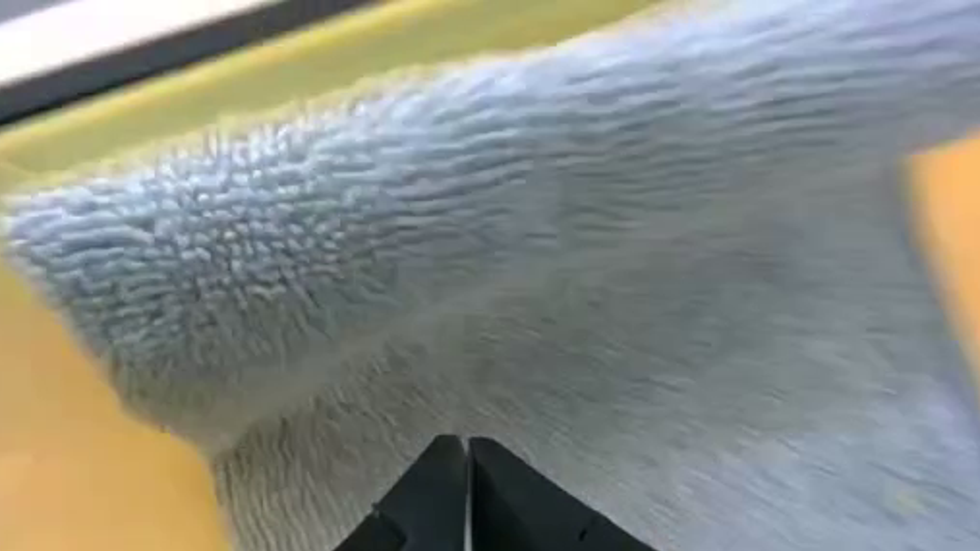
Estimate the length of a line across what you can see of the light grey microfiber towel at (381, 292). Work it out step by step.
True size: about 17.6 cm
Edge pixels: (41, 292), (932, 292)
Size in pixels = 932 - 41 = 891 px
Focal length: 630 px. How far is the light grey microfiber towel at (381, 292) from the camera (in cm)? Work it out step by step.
Distance = focal length * true size / size in pixels = 630 * 17.6 / 891 = 12.4 cm
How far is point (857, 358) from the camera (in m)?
0.14
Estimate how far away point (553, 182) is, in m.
0.10
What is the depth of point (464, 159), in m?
0.10
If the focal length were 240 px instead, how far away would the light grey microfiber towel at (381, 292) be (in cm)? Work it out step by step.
Distance = focal length * true size / size in pixels = 240 * 17.6 / 891 = 4.7 cm
